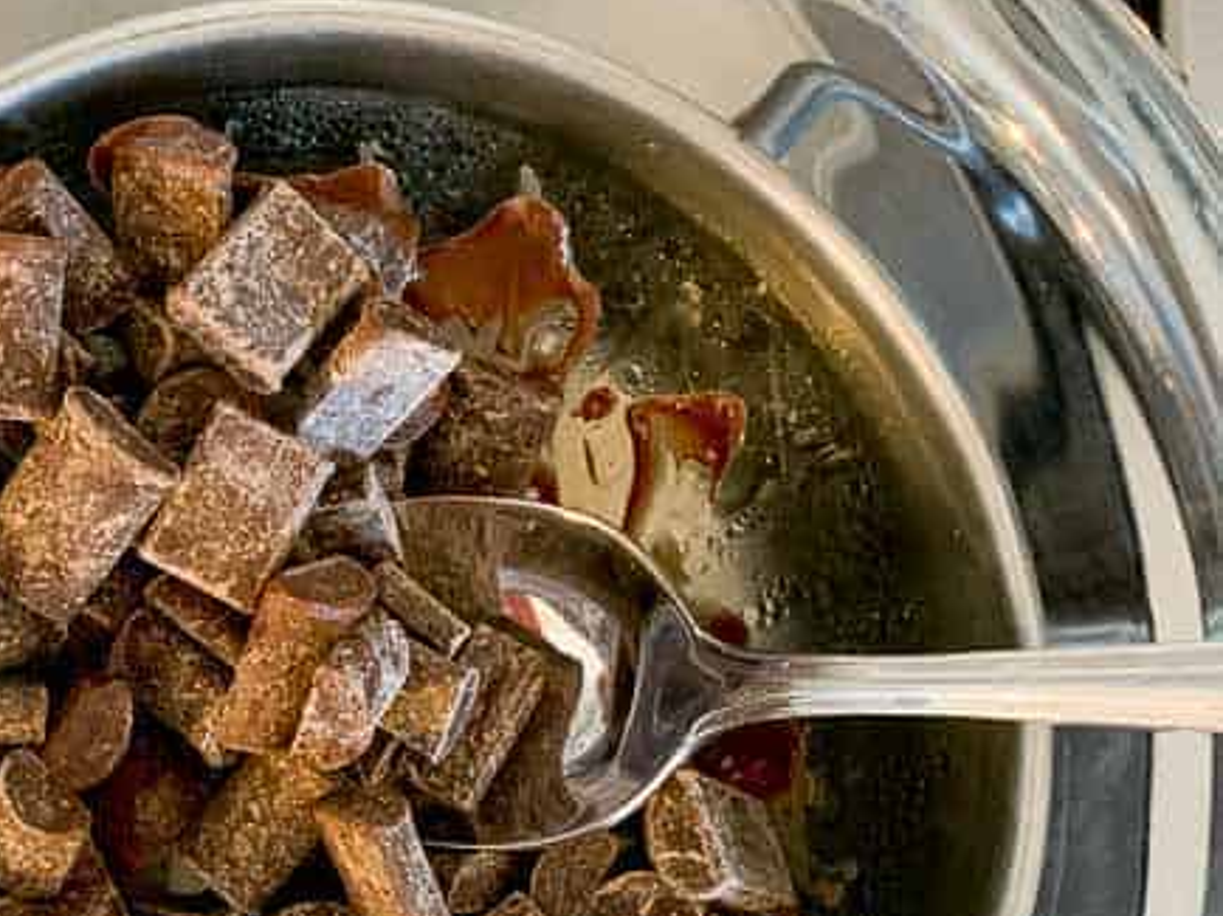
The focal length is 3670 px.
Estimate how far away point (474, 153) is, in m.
0.439
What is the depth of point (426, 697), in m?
0.406
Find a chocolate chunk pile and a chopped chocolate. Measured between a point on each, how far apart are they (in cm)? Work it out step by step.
Chocolate chunk pile: at (178, 768), depth: about 42.6 cm
Chopped chocolate: at (71, 508), depth: about 40.6 cm
Gap across the image: about 3.1 cm
Depth gap = 42.6 - 40.6 = 2.0 cm
Total distance = sqrt(gap across the image^2 + depth gap^2) = sqrt(3.1^2 + 2.0^2) = 3.7 cm
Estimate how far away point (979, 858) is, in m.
0.440
